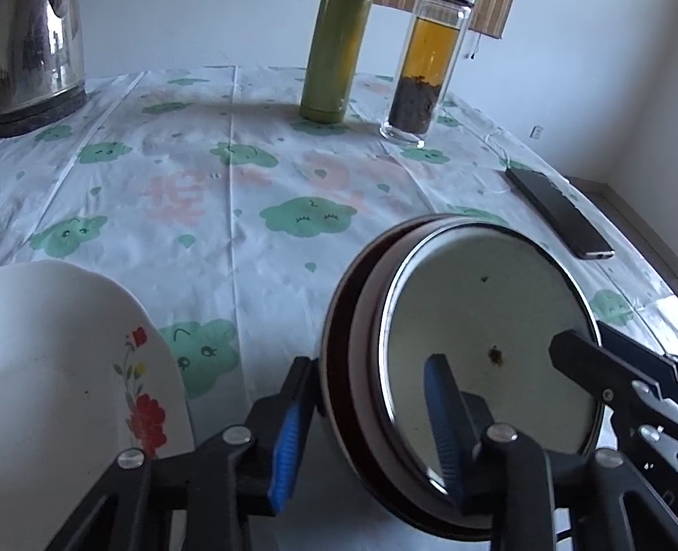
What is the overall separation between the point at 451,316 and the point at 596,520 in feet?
0.373

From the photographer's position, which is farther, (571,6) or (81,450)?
(571,6)

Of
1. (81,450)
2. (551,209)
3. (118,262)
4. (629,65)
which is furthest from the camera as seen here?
(629,65)

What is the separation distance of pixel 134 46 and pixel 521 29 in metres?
2.014

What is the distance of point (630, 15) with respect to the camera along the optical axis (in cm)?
142.3

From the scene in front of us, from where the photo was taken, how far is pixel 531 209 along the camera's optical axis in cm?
35.7

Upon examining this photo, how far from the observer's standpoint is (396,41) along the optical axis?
1.535 m

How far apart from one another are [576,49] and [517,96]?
593 mm

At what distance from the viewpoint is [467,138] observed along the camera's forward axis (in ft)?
1.550

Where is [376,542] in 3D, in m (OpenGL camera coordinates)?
(0.013, -0.112, -0.122)

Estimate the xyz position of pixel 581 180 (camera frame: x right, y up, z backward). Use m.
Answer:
(2.011, 0.807, -2.487)

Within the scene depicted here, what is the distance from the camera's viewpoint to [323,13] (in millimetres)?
330

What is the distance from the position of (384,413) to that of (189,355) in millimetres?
118

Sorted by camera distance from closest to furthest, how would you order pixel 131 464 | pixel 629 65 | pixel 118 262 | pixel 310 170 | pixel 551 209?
pixel 131 464, pixel 118 262, pixel 310 170, pixel 551 209, pixel 629 65

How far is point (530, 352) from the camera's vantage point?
0.148m

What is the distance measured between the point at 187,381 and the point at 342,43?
371mm

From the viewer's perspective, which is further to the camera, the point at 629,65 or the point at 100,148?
the point at 629,65

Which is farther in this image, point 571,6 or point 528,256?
point 571,6

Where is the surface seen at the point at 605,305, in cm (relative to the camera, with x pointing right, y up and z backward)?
(23.7, -2.7, -26.2)

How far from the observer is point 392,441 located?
92 millimetres

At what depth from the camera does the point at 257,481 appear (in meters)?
0.068

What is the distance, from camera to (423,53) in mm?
340

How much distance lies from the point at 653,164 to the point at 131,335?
346.8 centimetres
